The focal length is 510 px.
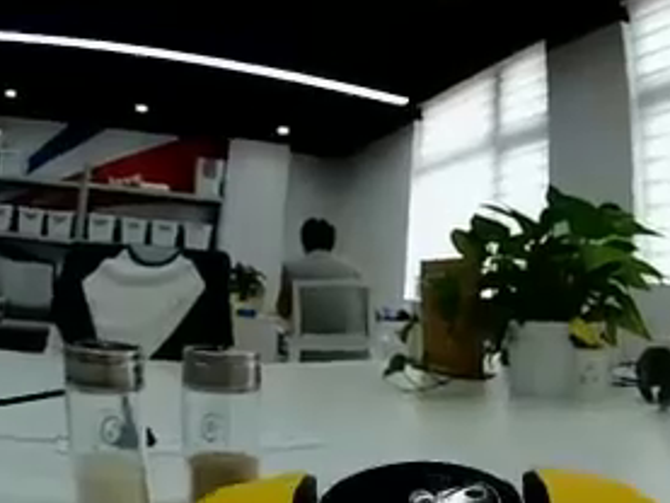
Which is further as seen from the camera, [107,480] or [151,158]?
[151,158]

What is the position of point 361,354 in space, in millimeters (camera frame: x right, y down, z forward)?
(133, 541, 2649)

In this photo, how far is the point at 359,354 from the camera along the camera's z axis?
2.647 m

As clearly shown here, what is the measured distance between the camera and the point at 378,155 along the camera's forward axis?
512.2cm

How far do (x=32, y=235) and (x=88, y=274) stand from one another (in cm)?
401.7

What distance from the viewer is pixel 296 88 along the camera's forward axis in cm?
480.4

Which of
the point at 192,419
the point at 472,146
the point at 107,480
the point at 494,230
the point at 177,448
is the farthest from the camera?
the point at 472,146

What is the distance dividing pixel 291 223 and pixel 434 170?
187.4 centimetres

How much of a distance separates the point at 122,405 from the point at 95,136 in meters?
5.469

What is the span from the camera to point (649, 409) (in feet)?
2.056

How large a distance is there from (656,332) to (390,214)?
12.185ft

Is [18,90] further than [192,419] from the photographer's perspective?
Yes

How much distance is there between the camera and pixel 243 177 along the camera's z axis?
208.74 inches

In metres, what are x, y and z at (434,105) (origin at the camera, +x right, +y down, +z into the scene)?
(0.844, -1.287, 4.276)

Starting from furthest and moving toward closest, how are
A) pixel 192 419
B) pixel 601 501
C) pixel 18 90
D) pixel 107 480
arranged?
pixel 18 90 → pixel 192 419 → pixel 107 480 → pixel 601 501

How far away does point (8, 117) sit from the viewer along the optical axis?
458.7 centimetres

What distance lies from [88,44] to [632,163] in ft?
12.028

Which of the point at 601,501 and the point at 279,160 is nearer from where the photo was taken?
the point at 601,501

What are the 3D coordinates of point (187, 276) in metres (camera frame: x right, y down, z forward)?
(-0.355, 0.059, 1.182)

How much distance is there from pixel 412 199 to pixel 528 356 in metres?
3.735

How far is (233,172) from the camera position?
5280mm

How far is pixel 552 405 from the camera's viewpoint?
72.1 centimetres

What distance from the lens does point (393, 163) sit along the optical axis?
4.823 metres
